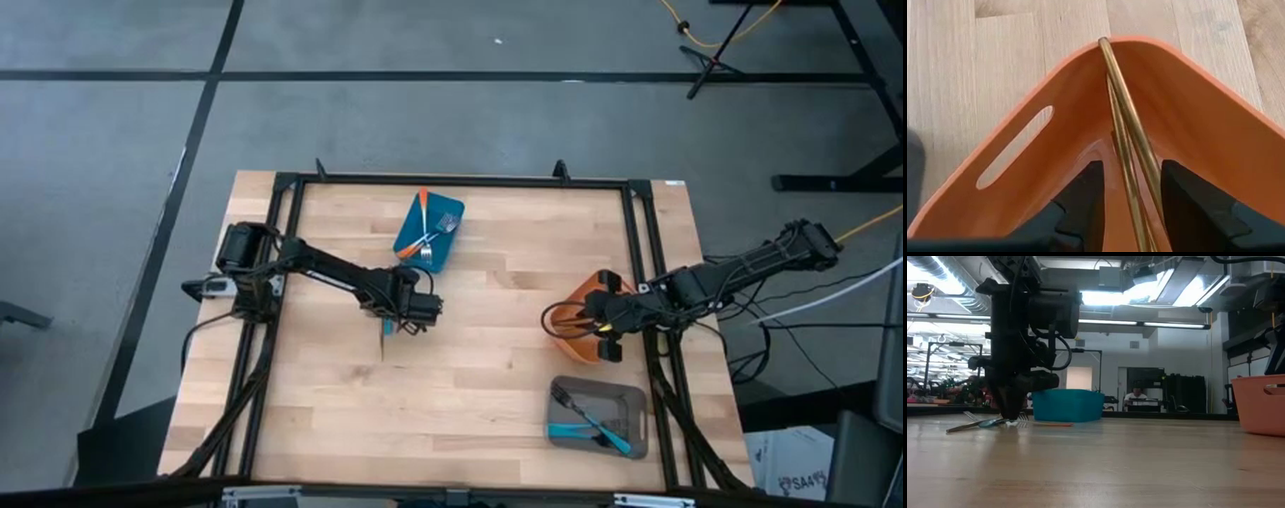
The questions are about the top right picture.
Taken left-right from the claw, the orange container at pixel (1228,130) is located 5 centimetres to the right.
The forward offset of the orange container at pixel (1228,130) from the gripper's fingertips along the tool axis is 4 centimetres.
Relative to where the gripper currently aims, the gold fork at pixel (1121,101) lies 0 centimetres to the left and 2 centimetres up.
